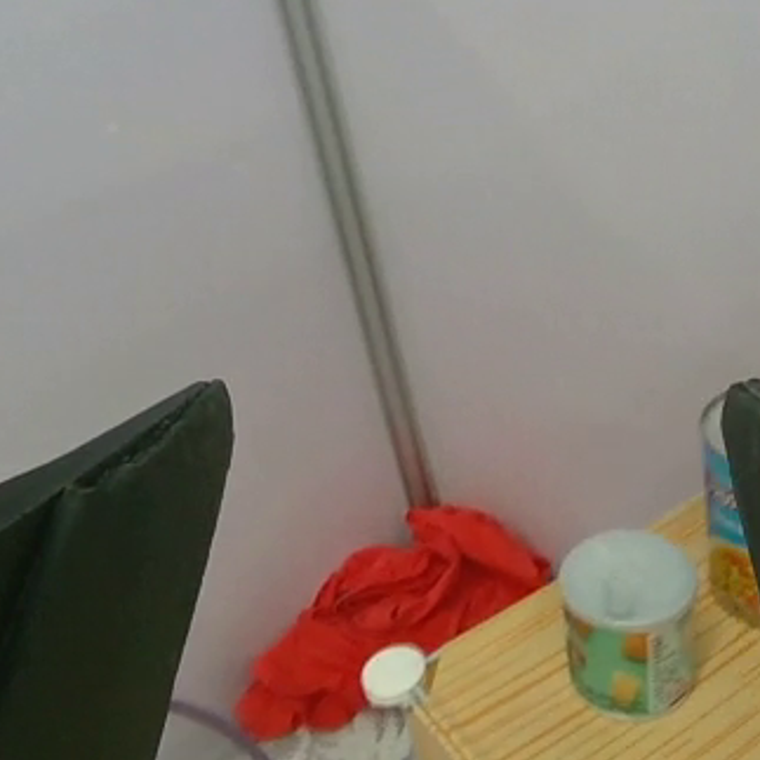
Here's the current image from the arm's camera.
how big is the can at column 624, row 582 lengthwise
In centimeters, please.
9.0cm.
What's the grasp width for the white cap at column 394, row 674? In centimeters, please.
3.6cm.
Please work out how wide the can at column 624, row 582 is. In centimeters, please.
6.1cm.
